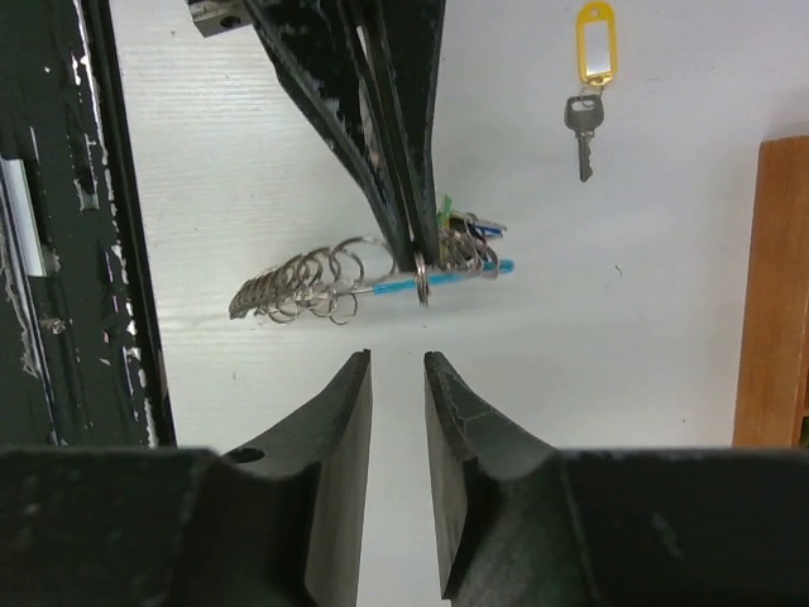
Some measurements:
From the middle of the image, which direction, left or right, should a sideways sweep go so that it meets the brown wooden tray @ (781, 291) on its way to the border? Answer: right
After spinning the image half a turn, is the yellow oblong plastic tag @ (596, 46) on the right-hand side? Answer: no
If someone crossed the yellow oblong plastic tag @ (596, 46) over to the gripper's opposite side, would it move left or right as seen by the camera? Answer: left
